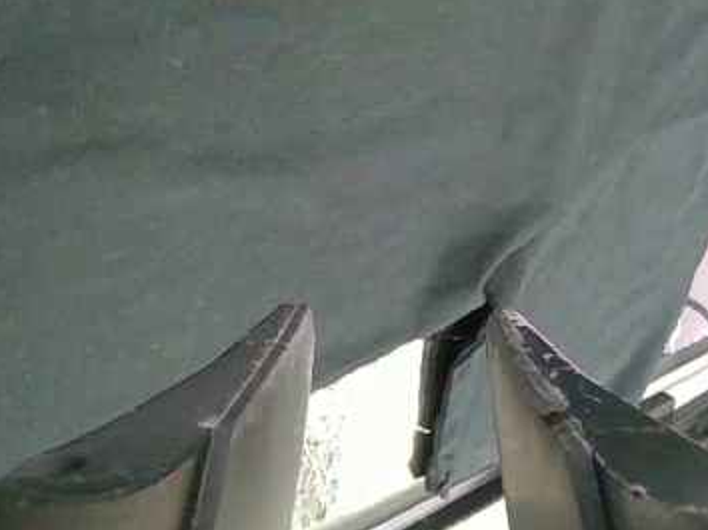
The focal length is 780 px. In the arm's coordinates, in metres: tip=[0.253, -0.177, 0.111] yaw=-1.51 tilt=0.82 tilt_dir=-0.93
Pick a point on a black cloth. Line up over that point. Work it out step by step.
Black cloth: pixel (191, 33)
Where the gripper would land: (163, 170)
Offset right in the picture ≈ 0.012 m
Offset up in the picture ≈ 0.037 m
Picture right, in the arm's axes = (cos(yaw), sin(yaw)) = (cos(-1.51), sin(-1.51)) = (0.061, -0.998)
Picture up, in the arm's axes = (-sin(yaw), cos(yaw)) = (0.998, 0.061)
Move = offset right × picture right + offset up × picture up = 0.012 × (0.061, -0.998) + 0.037 × (0.998, 0.061) = (0.038, -0.010) m
Goal = tip + move = (0.253, -0.177) + (0.038, -0.010) = (0.291, -0.187) m
Length of the move = √(0.038² + (-0.010)²) = 0.039 m
Lined up already (within 0.02 m)? 0.039 ≥ 0.02, so no
